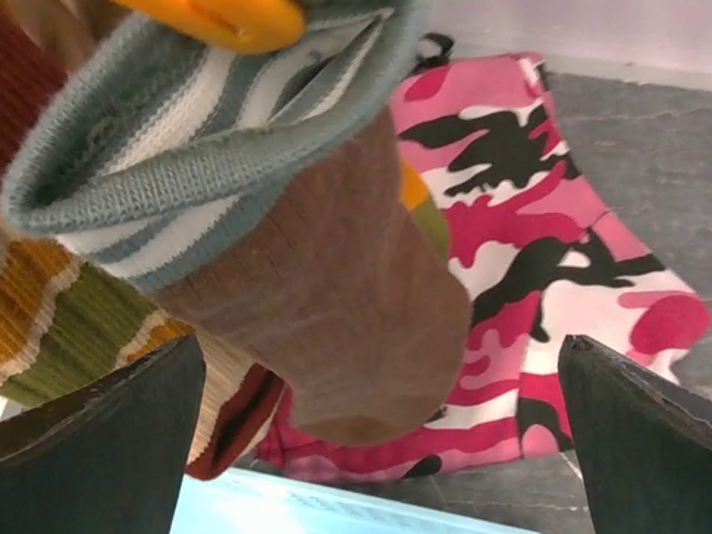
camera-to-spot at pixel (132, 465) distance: 11.0 centimetres.
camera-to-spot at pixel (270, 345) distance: 18.1 centimetres.
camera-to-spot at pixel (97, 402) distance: 10.3 centimetres.
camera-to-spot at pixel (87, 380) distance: 17.4 centimetres.
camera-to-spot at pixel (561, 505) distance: 38.1 centimetres.
